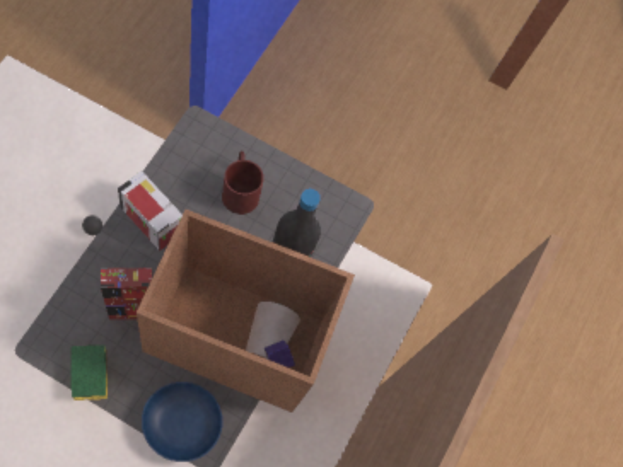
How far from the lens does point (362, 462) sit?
62.74 inches

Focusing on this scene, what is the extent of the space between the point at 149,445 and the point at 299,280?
0.392 metres

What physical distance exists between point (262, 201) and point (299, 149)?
47.95 inches

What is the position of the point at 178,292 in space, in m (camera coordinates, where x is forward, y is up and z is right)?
(1.355, -0.112, -0.255)

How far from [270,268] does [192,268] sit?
0.199 m

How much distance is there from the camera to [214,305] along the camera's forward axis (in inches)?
53.38

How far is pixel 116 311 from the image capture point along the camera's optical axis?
1270 mm

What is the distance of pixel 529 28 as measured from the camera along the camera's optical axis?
2666 mm

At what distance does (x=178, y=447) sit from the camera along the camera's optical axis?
4.016ft

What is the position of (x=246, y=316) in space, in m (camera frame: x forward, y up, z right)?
(1.358, -0.157, -0.124)

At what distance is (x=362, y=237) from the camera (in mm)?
2555

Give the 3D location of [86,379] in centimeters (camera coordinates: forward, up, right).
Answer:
(122.2, -25.8, -40.2)

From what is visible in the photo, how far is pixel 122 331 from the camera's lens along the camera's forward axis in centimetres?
130.4

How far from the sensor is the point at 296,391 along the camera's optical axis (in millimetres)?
1164

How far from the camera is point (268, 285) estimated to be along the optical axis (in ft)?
4.344
